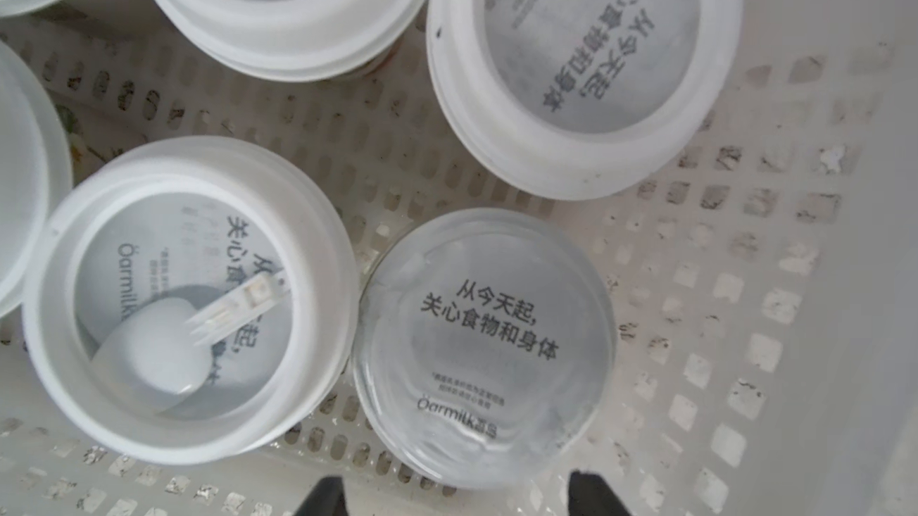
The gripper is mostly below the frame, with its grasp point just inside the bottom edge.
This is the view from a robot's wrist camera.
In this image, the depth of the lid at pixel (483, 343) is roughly 5.1 inches.
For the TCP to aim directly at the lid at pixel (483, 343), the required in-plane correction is 0.4 inches right and 0.2 inches up.
